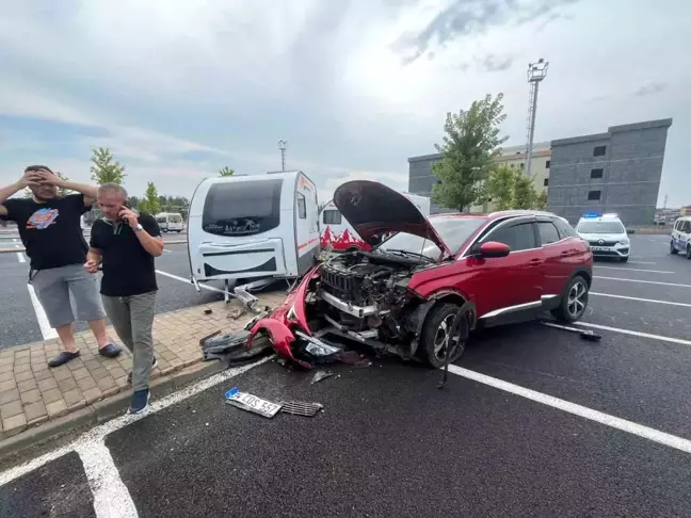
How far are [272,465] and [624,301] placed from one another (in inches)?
299

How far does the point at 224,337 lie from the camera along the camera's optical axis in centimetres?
387

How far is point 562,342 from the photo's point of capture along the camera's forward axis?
4266mm

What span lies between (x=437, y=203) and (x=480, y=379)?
53.9 feet

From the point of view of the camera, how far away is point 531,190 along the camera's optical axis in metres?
25.0

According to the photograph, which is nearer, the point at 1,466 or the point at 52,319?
the point at 1,466

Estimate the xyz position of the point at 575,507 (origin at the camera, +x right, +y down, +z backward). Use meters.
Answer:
(1.31, 1.42, -1.82)

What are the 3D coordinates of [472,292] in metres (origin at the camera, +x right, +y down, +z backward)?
(1.49, 0.39, -3.72)

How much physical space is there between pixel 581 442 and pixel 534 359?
1475mm

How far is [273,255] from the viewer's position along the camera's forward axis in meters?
5.92

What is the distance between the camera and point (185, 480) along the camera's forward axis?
2035 millimetres

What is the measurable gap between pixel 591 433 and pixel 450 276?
1734 mm

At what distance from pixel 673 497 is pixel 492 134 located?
54.4ft

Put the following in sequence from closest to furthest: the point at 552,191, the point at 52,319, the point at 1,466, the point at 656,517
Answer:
the point at 656,517, the point at 1,466, the point at 52,319, the point at 552,191

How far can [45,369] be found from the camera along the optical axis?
10.5ft

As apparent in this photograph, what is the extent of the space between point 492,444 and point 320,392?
4.87 ft

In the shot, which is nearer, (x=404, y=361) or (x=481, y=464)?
(x=481, y=464)

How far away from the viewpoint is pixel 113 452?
2287 mm

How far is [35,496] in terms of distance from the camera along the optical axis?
6.34 feet

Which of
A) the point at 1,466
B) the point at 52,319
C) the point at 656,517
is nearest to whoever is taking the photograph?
the point at 656,517

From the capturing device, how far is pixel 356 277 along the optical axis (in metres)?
3.45

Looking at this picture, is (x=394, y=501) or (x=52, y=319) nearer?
(x=394, y=501)

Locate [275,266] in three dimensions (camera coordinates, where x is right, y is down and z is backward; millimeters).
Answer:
(-1307, 150, -5965)
